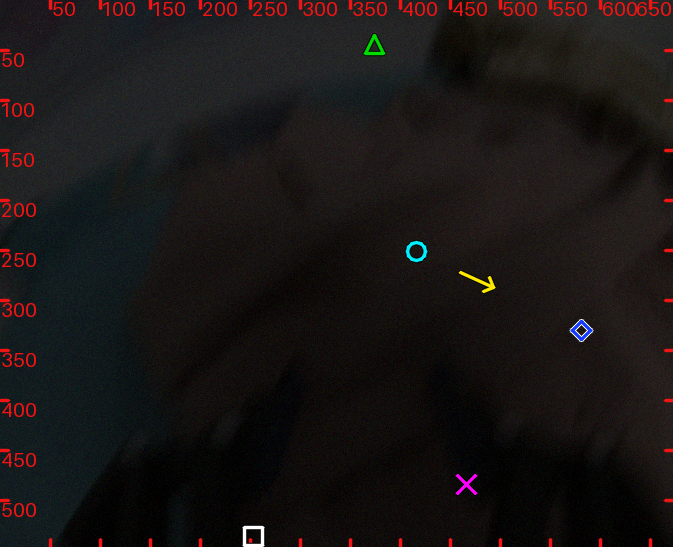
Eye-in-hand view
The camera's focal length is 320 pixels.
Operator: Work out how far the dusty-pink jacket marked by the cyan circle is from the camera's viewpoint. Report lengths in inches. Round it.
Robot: 6 inches
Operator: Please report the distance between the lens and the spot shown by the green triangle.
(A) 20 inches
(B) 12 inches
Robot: B
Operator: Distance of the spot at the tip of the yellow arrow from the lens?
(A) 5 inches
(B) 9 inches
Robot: A
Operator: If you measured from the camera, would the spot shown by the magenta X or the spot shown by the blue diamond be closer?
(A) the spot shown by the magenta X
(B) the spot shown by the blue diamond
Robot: A
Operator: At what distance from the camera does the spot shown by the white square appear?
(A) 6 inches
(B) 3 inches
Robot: B
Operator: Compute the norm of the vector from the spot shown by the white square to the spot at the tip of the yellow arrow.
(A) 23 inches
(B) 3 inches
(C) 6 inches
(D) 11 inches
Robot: C
